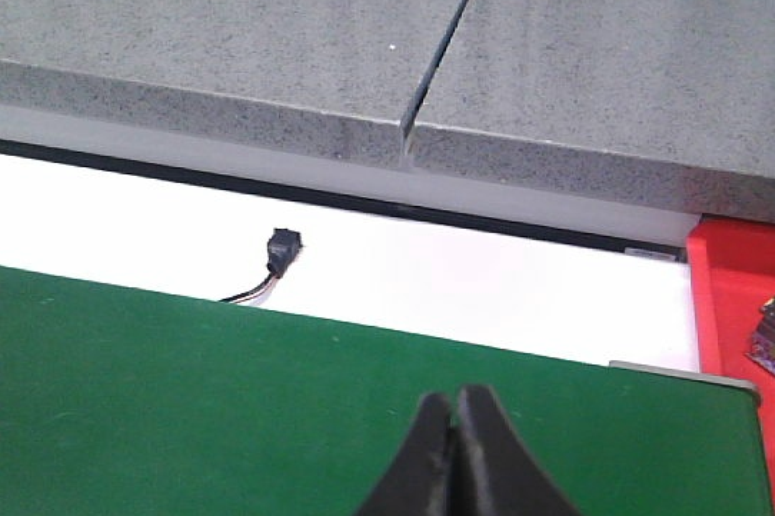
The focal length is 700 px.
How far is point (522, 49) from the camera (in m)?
0.58
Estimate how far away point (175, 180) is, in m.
0.58
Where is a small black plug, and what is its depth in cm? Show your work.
Location: (285, 245)
Edge pixels: (270, 270), (292, 230)
Size in pixels = √((292 − 270)² + (270 − 230)²) = 46 px
True size ≈ 3.5 cm
Distance = focal length × true size ÷ size in pixels = 700 × 3.5 ÷ 46 = 53.3 cm
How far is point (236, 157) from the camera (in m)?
0.56
